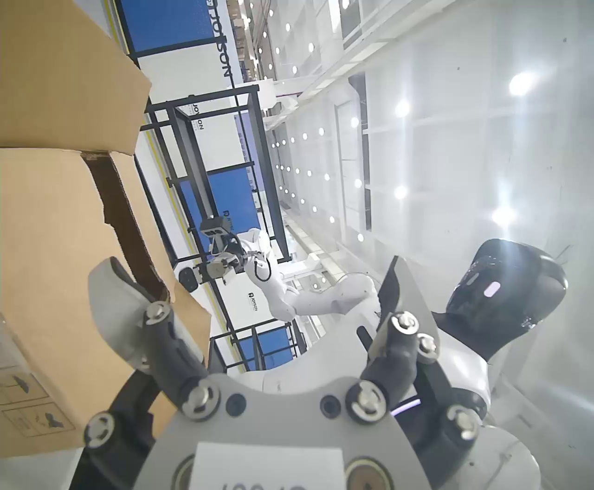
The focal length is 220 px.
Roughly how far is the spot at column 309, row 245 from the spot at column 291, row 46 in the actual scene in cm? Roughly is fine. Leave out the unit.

493

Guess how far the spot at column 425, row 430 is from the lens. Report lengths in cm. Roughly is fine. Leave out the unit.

7

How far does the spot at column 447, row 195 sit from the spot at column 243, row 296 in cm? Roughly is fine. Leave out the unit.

425

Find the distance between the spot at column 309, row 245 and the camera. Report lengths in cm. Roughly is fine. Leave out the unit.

683

